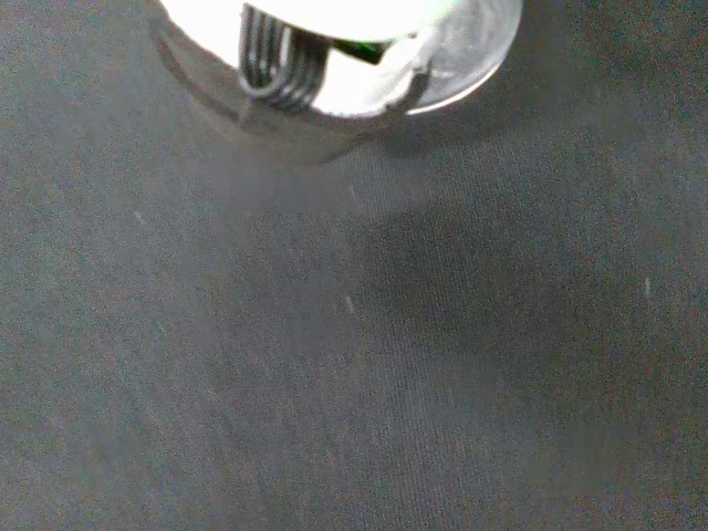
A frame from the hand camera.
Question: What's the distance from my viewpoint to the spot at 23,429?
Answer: The spot at 23,429 sits about 14.7 cm away.

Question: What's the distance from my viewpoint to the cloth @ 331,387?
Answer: The cloth @ 331,387 sits about 14.0 cm away.

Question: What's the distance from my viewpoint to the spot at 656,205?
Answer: The spot at 656,205 sits about 14.6 cm away.

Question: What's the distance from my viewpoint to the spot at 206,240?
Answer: The spot at 206,240 sits about 16.0 cm away.

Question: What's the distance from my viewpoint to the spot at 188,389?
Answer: The spot at 188,389 sits about 14.5 cm away.

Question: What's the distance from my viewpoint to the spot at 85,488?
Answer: The spot at 85,488 sits about 13.9 cm away.

